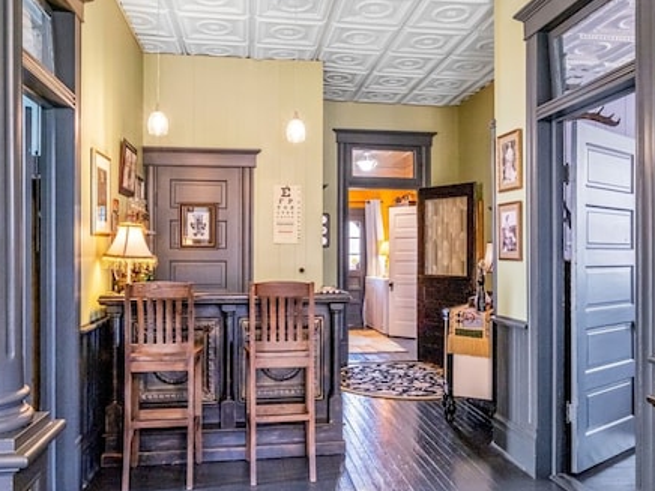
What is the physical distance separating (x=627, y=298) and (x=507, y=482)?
1.56m

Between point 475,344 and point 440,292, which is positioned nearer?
point 475,344

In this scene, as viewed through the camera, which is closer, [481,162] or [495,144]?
[495,144]

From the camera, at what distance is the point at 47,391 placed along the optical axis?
3277 millimetres

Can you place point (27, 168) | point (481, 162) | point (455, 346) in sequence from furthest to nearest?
point (481, 162), point (455, 346), point (27, 168)

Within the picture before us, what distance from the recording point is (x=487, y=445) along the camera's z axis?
4.11 m

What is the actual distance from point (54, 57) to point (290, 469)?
2.83 metres

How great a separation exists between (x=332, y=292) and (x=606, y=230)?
1876 millimetres

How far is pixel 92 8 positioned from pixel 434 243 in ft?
15.3

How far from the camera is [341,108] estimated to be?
7.25 m

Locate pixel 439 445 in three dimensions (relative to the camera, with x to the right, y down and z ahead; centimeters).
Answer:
(80, 142, 411)

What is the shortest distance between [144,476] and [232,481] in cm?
54

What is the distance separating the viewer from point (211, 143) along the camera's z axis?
224 inches

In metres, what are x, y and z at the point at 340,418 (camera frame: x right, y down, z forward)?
(0.09, 1.19, 4.01)

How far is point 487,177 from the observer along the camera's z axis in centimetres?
660

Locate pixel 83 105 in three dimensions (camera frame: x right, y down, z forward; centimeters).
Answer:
(-147, -84, 353)

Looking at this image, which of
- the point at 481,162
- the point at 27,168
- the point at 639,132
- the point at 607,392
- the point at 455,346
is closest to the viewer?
the point at 639,132

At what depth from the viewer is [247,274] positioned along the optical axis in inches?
225

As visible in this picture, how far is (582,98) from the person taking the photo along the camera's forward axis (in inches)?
123

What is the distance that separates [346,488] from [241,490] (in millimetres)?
606

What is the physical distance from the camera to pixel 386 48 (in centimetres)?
534

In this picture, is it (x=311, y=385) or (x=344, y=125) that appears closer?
(x=311, y=385)

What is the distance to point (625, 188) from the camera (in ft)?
13.0
